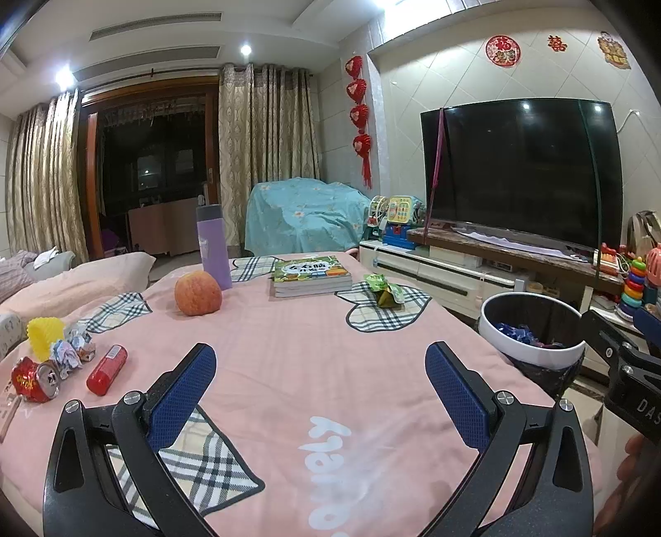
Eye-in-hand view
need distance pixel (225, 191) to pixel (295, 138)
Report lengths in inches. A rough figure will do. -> 37 in
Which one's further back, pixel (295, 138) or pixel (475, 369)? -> Pixel (295, 138)
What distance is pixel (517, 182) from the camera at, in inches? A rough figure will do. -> 37 in
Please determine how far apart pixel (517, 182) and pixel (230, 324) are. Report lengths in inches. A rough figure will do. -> 54 in
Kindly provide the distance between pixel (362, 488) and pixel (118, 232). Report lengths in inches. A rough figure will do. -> 163 in
